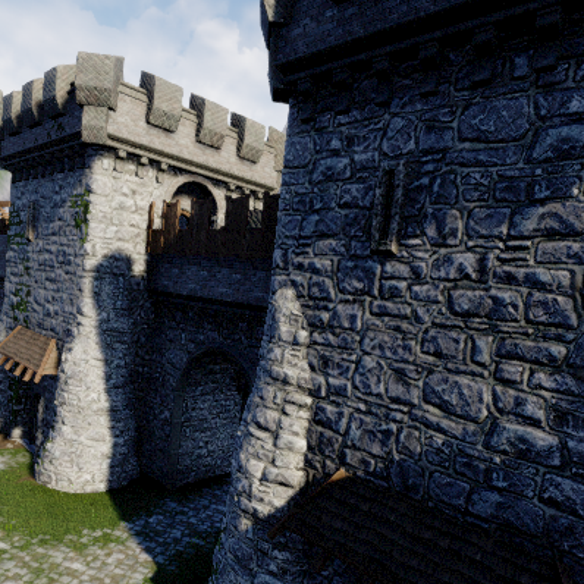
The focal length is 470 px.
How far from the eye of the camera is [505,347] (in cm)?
827

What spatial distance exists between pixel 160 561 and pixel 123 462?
6.05m

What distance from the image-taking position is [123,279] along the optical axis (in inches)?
779

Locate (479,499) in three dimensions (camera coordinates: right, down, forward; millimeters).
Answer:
(3309, 3717, 8333)

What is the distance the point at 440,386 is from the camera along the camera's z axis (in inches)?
352

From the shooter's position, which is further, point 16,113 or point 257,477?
point 16,113

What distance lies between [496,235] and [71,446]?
17.5 m

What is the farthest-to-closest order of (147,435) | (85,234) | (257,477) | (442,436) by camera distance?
(147,435) > (85,234) > (257,477) > (442,436)

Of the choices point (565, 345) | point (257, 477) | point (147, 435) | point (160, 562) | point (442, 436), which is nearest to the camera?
point (565, 345)

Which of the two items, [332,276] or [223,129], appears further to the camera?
[223,129]

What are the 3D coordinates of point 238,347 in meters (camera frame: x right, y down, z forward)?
(-2.04, 2.09, 17.31)

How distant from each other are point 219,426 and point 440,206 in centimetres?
1578

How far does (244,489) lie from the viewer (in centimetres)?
1121

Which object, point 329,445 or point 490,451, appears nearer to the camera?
point 490,451

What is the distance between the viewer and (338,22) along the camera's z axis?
10.5 m

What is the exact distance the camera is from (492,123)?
8.72m

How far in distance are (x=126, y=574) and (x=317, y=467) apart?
7.75m

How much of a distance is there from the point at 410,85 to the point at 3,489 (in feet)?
65.3

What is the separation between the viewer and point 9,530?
1492 centimetres

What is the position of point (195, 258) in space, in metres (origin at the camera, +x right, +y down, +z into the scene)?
(-3.84, -1.26, 18.48)

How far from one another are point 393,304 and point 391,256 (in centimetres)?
100

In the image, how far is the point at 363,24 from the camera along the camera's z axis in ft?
33.0

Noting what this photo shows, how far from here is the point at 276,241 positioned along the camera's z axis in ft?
39.4
